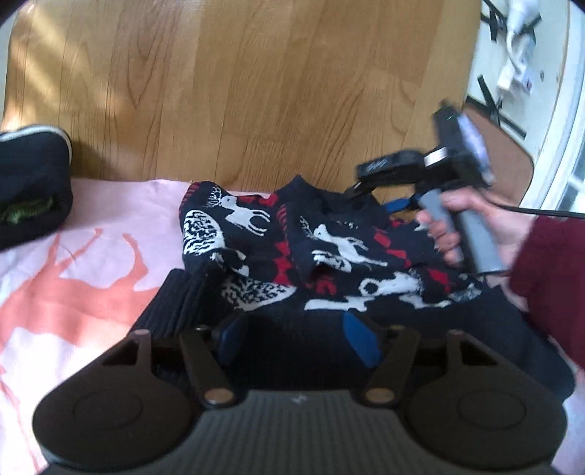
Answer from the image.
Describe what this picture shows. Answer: Dark fabric with a white and red pattern lies on a pink bed sheet in front of a wooden headboard, while a hand on the right holds a dark mechanical device.
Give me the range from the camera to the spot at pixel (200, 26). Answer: 9.8 inches or so.
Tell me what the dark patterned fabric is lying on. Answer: a pink sheet
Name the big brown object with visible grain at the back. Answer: a wooden headboard
